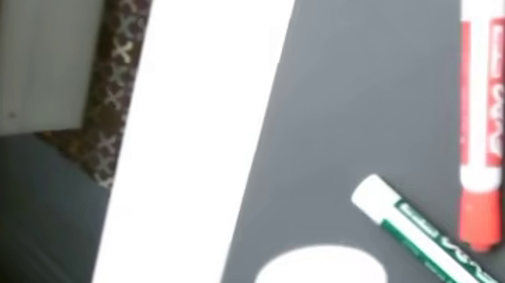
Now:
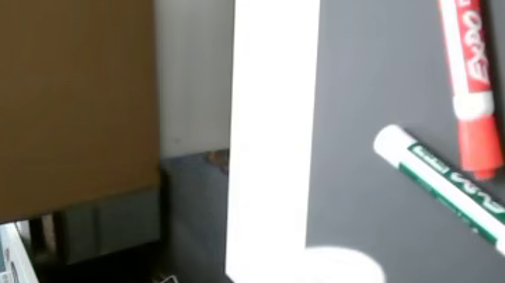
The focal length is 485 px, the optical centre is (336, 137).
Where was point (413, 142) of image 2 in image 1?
[398, 198]
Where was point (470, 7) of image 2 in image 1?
[500, 80]
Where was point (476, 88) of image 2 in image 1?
[492, 163]
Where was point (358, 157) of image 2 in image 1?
[318, 200]
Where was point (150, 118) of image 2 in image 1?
out of view
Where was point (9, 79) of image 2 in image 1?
out of view
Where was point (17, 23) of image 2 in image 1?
out of view
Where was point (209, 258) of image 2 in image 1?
[1, 234]
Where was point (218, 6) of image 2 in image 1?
out of view
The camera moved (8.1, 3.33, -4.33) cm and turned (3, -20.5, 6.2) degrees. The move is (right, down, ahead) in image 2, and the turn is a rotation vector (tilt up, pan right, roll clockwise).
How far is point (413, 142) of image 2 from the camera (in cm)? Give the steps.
Same point in image 1: (398, 198)
Lens distortion: small
Corrected for the turn = (398, 198) rotated by (-3, 20.5, -6.2) degrees = (602, 215)
Parallax in x = 602 − 413 = 189 px
Pixels from centre = 602 − 336 = 266 px
Depth = (focal length × move right − pixels from centre × move ahead) / parallax = (485 × 8.1 − 266 × (-4.33)) / 189 = (3928.5 − (-1151.78)) / 189 = 5080.28 / 189 = 26.9 cm
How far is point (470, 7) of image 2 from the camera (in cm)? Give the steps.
Same point in image 1: (500, 80)
Lens distortion: small
Corrected for the turn = (500, 80) rotated by (-3, 20.5, -6.2) degrees = (721, 64)
Parallax in x = 721 − 470 = 251 px
Pixels from centre = 721 − 336 = 385 px
Depth = (focal length × move right − pixels from centre × move ahead) / parallax = (485 × 8.1 − 385 × (-4.33)) / 251 = (3928.5 − (-1667.05)) / 251 = 5595.55 / 251 = 22.3 cm
